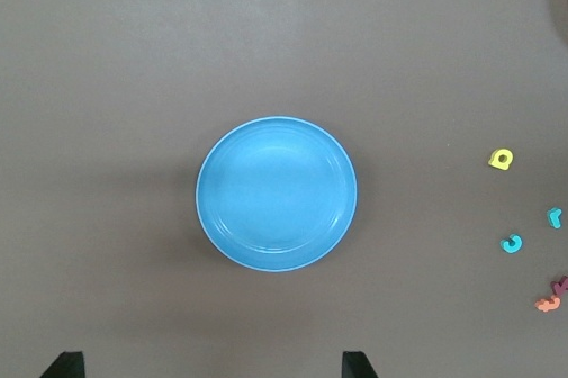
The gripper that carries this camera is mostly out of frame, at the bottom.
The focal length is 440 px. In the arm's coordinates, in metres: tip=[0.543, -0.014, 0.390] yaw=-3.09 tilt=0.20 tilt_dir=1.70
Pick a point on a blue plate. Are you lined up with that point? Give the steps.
Blue plate: at (277, 188)
Where the gripper would land: (227, 156)
Error right in the image ≈ 0.061 m
Error up in the image ≈ -0.043 m
Image right, in the arm's axes = (cos(yaw), sin(yaw)) = (cos(-3.09), sin(-3.09)) = (-0.999, -0.052)
Image up, in the arm's axes = (-sin(yaw), cos(yaw)) = (0.052, -0.999)
Move = error right × image right + error up × image up = 0.061 × (-0.999, -0.052) + (-0.043) × (0.052, -0.999) = (-0.063, 0.040) m
New position = tip + move = (0.543, -0.014) + (-0.063, 0.040) = (0.480, 0.026) m
Length of the move = √((-0.063)² + 0.040²) = 0.075 m
Lined up (within 0.02 m)? 0.075 ≥ 0.02, so no
